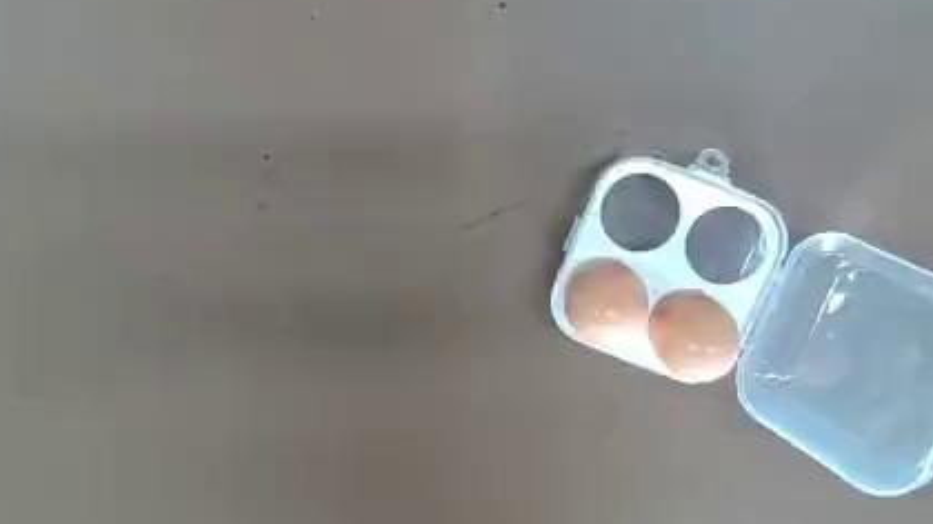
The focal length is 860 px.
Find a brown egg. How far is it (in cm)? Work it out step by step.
Pixel: (694, 329)
Endpoints: (674, 294), (716, 377)
Size in the image = √((716 − 674)² + (377 − 294)²) = 93 px
Actual size ≈ 4.5 cm
Depth = focal length × actual size / size in the image = 860 × 4.5 / 93 = 41.6 cm
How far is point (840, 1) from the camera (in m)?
0.43
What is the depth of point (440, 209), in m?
0.48
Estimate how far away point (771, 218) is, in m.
0.42
